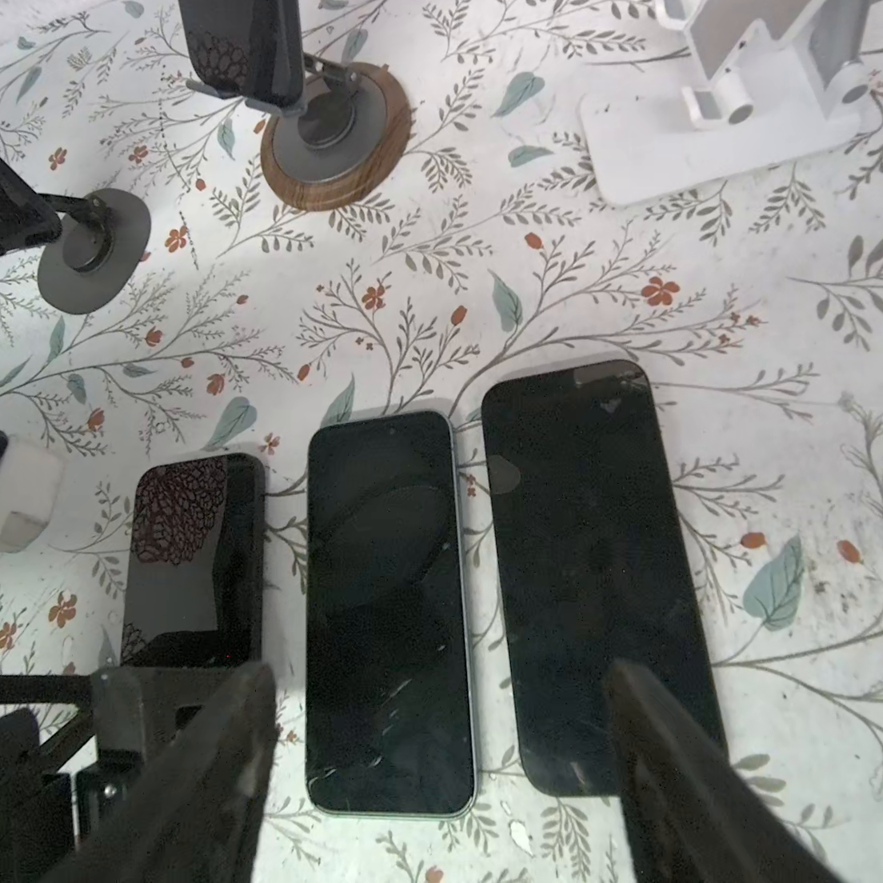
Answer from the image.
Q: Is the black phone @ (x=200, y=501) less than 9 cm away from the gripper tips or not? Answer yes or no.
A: no
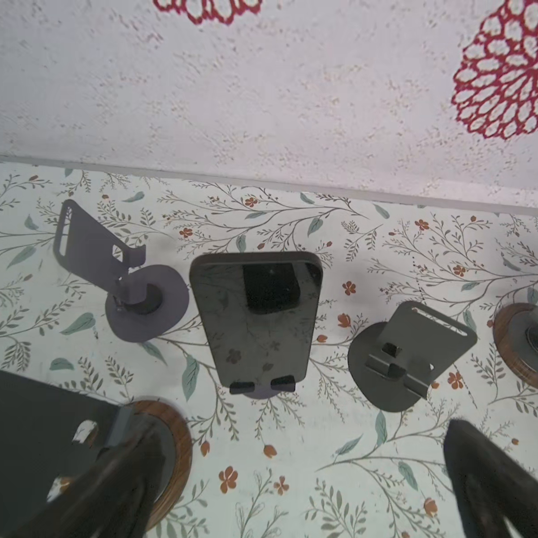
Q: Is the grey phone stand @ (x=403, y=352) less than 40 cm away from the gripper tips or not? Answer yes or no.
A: yes
